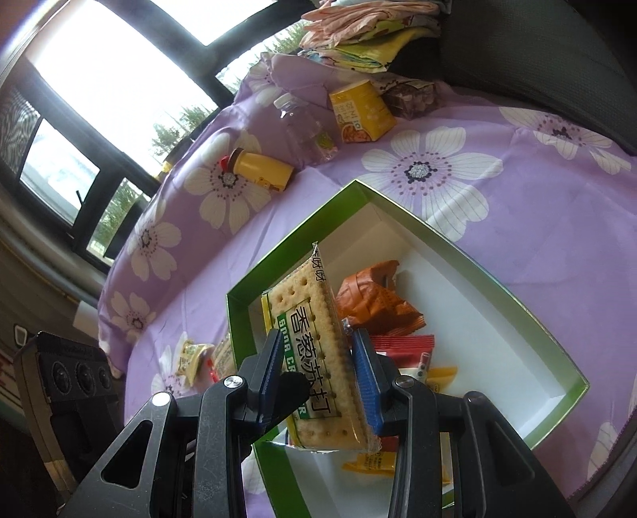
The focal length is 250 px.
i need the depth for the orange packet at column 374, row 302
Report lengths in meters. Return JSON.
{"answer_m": 0.179}
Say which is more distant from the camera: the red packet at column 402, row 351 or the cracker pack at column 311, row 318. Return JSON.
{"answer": "red packet"}
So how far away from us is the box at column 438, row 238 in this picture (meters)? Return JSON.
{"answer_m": 0.158}
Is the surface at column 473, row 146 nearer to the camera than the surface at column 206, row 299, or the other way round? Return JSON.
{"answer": "surface at column 473, row 146"}
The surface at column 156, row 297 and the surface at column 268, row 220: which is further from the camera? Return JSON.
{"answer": "surface at column 156, row 297"}
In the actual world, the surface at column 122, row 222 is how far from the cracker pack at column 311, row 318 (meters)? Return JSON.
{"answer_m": 1.526}
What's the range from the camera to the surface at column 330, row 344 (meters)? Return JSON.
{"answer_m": 0.108}
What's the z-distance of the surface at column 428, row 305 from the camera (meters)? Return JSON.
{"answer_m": 0.205}
